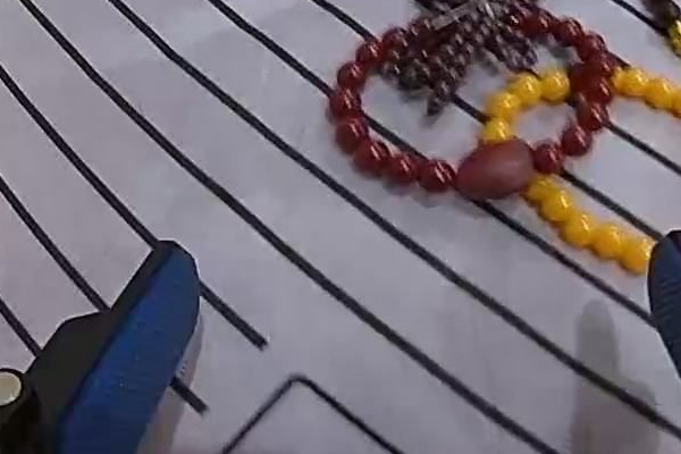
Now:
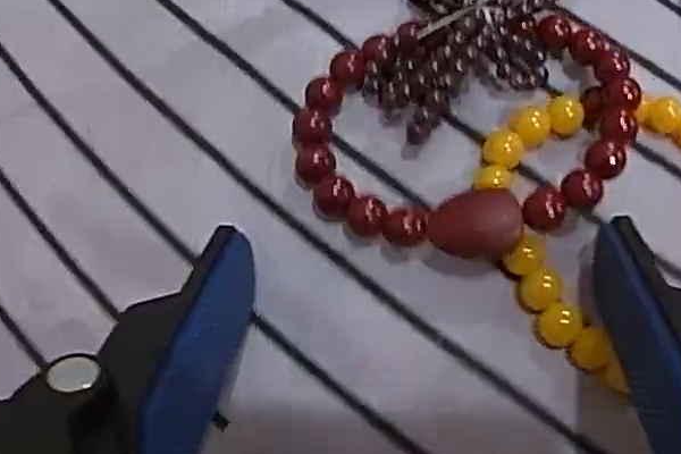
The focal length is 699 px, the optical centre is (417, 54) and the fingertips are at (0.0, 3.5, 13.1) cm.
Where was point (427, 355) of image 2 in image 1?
[440, 288]
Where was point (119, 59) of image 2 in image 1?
[165, 40]
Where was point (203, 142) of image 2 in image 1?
[245, 113]
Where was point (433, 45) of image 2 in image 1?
[445, 36]
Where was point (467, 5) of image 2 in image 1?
[471, 1]
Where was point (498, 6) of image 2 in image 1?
[497, 2]
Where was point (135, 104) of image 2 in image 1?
[181, 80]
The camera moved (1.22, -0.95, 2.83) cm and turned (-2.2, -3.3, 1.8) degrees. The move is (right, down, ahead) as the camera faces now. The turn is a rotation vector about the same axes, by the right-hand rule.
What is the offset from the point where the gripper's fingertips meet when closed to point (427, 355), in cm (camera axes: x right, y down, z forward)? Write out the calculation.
In image 1: (440, 288)
Lens distortion: too large to triangulate
Depth by eye: about 11.2 cm
Right of the camera: about 0.2 cm
Down from the camera: about 5.2 cm
Offset = (right, down, depth) - fingertips = (0.2, 5.2, 11.2) - (0.0, 3.5, 13.1) = (0.2, 1.7, -1.9) cm
Between the fingers? maybe
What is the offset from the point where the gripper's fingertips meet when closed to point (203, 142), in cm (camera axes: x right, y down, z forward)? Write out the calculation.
In image 1: (245, 113)
Lens distortion: small
Corrected for the turn = (245, 113) rotated by (2.2, 3.3, -1.8) degrees = (289, 90)
Shift in x = 289 - 203 = 86 px
Pixels from centre = 289 - 417 = -128 px
Depth = (focal length * move right - pixels from centre * move ahead) / shift = (699 * 1.22 - (-128) * 2.83) / 86 = (852.78 - (-362.24)) / 86 = 1215.02 / 86 = 14.1 cm
Right of the camera: about -4.5 cm
Down from the camera: about 1.9 cm
Offset = (right, down, depth) - fingertips = (-4.5, 1.9, 14.1) - (0.0, 3.5, 13.1) = (-4.5, -1.6, 1.0) cm
Between the fingers? no
